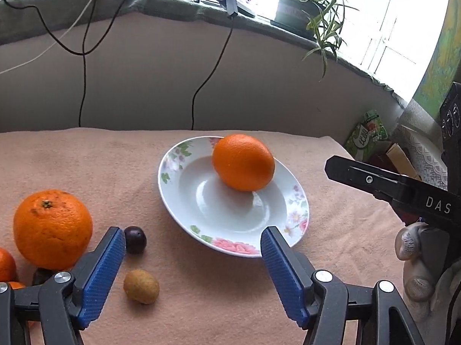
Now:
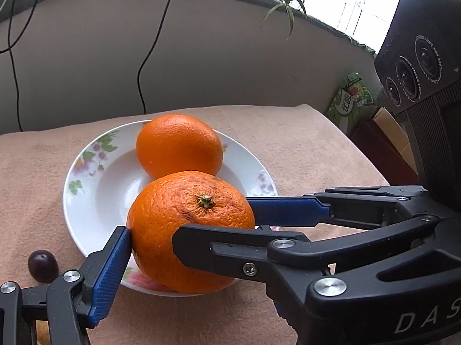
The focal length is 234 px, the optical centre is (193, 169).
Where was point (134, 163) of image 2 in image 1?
[204, 167]
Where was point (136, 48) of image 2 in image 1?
[195, 72]
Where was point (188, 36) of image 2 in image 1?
[238, 68]
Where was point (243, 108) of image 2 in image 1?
[279, 135]
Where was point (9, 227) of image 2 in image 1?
[96, 204]
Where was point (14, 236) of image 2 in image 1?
[102, 212]
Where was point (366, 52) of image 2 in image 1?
[385, 91]
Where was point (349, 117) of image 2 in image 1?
[364, 151]
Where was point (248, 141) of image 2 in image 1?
[283, 162]
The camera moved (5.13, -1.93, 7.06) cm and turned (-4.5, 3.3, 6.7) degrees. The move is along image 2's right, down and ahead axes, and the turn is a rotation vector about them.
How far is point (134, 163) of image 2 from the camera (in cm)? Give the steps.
Same point in image 1: (204, 167)
Lens distortion: small
Corrected for the turn = (204, 167) rotated by (4.5, -3.3, -6.7) degrees = (189, 148)
Shift in x = 189 − 134 = 55 px
Pixels from centre = 189 − 193 = -4 px
Depth = (focal length × move right − pixels from centre × move ahead) / shift = (234 × 5.13 − (-4) × 7.06) / 55 = (1200.42 − (-28.24)) / 55 = 1228.66 / 55 = 22.3 cm
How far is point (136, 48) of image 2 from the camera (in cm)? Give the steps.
Same point in image 1: (195, 72)
Lens distortion: too large to triangulate
Estimated depth ≈ 35.7 cm
